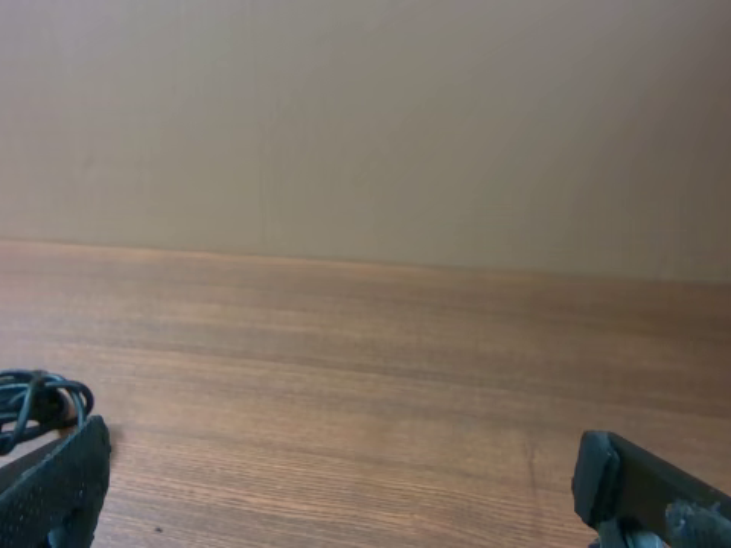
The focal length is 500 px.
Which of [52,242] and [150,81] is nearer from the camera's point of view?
[150,81]

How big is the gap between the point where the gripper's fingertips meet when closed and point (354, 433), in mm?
280

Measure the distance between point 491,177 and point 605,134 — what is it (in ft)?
0.419

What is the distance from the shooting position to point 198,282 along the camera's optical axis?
22.79 inches

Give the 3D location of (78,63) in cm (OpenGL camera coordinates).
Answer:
(-34.7, 25.5, -58.0)

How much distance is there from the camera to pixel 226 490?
0.311 metres

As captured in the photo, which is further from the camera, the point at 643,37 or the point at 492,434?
the point at 643,37

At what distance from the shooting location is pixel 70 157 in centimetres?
63.3

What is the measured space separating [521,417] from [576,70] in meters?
0.369

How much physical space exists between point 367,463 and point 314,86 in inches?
16.32

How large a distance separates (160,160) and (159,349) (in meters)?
0.281

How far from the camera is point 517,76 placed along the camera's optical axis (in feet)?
1.746

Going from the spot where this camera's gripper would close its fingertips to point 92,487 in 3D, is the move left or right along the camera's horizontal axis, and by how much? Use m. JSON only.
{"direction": "left", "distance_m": 0.046}

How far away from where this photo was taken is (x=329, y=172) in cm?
60.0

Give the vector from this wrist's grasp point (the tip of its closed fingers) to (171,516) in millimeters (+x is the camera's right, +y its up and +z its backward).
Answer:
(-114, -112, -198)

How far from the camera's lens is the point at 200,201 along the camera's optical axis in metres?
0.636

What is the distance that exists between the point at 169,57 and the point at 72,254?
0.955 ft

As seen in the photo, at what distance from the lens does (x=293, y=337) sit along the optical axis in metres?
0.476

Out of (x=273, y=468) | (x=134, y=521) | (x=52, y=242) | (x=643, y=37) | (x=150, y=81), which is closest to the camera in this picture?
(x=134, y=521)

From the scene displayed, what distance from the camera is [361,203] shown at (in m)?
0.611

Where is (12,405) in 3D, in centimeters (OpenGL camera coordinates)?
(-23.9, -8.9, -32.5)

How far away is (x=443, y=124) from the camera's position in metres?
0.561

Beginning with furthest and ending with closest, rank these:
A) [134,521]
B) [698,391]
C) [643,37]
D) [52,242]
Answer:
[52,242] > [643,37] > [698,391] > [134,521]

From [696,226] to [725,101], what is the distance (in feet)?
0.450

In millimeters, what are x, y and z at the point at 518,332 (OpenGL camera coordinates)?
(150, -58, -491)

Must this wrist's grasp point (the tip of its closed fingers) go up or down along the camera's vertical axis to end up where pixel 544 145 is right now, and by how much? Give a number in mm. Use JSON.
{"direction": "up", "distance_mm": 179}

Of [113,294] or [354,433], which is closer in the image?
[354,433]
